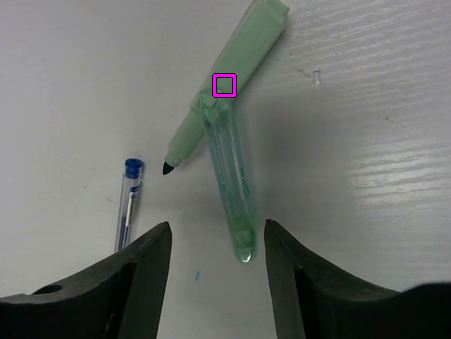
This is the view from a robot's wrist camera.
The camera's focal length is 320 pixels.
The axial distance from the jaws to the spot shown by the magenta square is 2.7 cm.
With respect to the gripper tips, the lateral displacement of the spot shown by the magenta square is 0.4 cm to the right.
